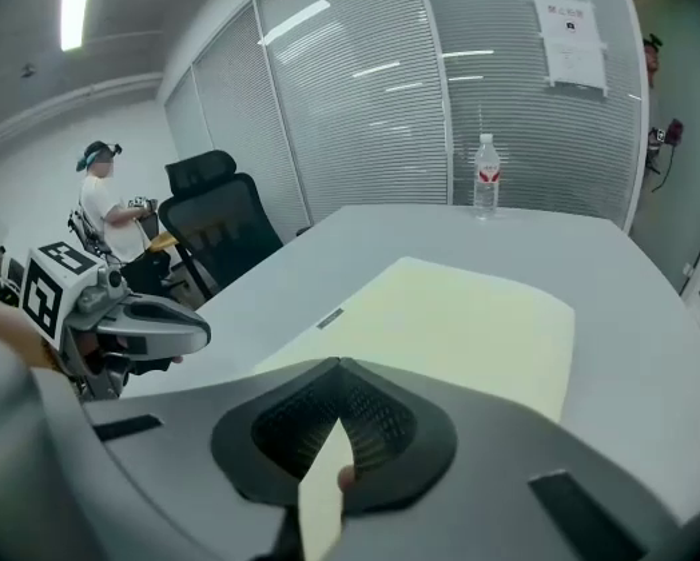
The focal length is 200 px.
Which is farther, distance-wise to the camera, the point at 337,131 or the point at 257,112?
the point at 257,112

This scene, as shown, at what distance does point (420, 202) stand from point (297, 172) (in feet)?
2.97

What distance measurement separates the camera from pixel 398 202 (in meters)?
1.16

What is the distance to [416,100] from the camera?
76.8 centimetres

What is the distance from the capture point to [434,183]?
3.254 ft

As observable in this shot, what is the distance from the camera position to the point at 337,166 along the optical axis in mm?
1192

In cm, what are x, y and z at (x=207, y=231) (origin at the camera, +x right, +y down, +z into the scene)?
(-60.2, -19.9, 73.1)

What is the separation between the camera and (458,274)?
0.28m

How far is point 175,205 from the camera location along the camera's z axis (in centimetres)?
61.2

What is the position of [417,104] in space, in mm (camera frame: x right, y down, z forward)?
(348, -869, 777)

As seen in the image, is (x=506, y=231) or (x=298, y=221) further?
(x=298, y=221)

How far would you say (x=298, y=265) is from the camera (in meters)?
0.47

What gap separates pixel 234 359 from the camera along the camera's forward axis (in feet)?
0.87

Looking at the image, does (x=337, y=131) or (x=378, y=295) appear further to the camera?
(x=337, y=131)

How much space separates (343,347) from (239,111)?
1959mm

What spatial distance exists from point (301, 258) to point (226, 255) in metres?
0.52

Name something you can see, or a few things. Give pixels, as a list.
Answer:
- seated person [107, 195]
- water bottle [486, 176]
- folder [448, 321]

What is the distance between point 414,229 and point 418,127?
2.455 feet
